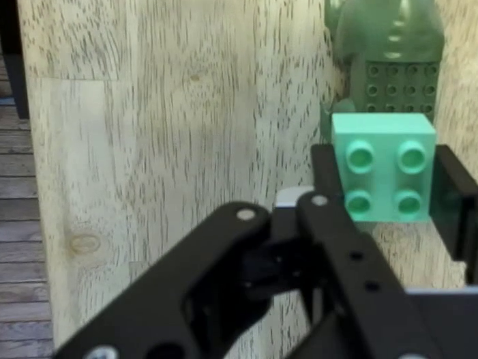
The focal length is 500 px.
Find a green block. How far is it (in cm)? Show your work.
Pixel: (381, 141)
Edge pixels: (383, 113), (383, 221)
Apparent size = 221 - 113 = 108 px
True size: about 3.6 cm
Distance from the camera = focal length * true size / apparent size = 500 * 3.6 / 108 = 16.7 cm
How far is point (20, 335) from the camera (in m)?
1.350
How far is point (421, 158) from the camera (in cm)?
15.9
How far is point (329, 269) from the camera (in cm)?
9.4
